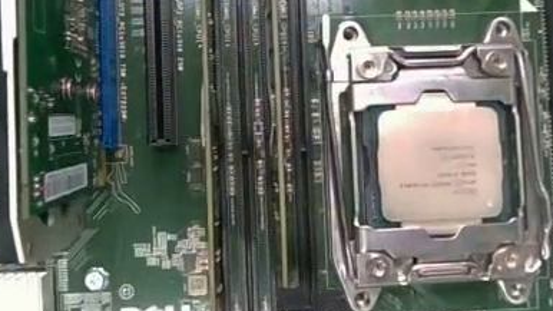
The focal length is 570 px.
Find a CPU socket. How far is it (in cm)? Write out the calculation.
Location: (441, 162)
Edges: (325, 167), (540, 153)
Size in the image = sqrt((540 - 325)**2 + (167 - 153)**2) = 215 px
Real size ~ 7.6 cm
Depth = focal length * real size / size in the image = 570 * 7.6 / 215 = 20.1 cm
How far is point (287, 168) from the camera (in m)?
0.200
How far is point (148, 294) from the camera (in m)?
0.198
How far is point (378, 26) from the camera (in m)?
0.204
